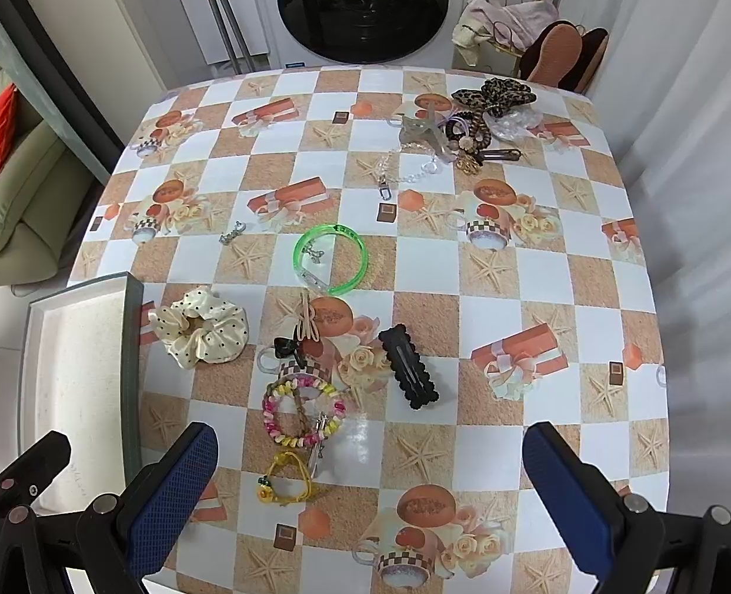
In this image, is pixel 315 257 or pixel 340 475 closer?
pixel 340 475

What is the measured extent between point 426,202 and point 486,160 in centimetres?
11.1

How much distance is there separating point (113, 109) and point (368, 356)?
1.128m

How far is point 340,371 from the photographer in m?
0.335

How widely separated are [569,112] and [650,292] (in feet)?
1.027

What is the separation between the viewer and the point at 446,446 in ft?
0.998

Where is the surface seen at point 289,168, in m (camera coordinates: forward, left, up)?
(0.434, 0.097, 0.164)

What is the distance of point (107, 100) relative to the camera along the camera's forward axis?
77.8cm

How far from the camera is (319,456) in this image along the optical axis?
30.5 centimetres

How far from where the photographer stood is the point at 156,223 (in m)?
0.419

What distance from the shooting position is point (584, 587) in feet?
0.743

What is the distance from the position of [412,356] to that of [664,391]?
306 millimetres

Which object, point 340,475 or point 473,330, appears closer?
point 340,475

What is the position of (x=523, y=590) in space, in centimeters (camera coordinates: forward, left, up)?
(23.6, -15.3, -27.8)

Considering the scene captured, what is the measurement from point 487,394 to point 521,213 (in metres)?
0.216

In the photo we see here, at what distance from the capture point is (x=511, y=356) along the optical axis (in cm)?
33.2

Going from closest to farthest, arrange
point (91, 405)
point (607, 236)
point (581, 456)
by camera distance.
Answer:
point (581, 456) < point (91, 405) < point (607, 236)

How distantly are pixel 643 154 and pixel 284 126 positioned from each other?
0.651 meters

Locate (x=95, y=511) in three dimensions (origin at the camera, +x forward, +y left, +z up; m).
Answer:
(0.056, 0.065, -0.049)

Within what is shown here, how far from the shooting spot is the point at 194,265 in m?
0.390

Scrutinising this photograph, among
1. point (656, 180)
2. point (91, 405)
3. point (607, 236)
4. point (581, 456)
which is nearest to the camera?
point (581, 456)

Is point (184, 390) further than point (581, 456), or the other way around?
point (184, 390)

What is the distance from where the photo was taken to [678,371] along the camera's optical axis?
1.463ft
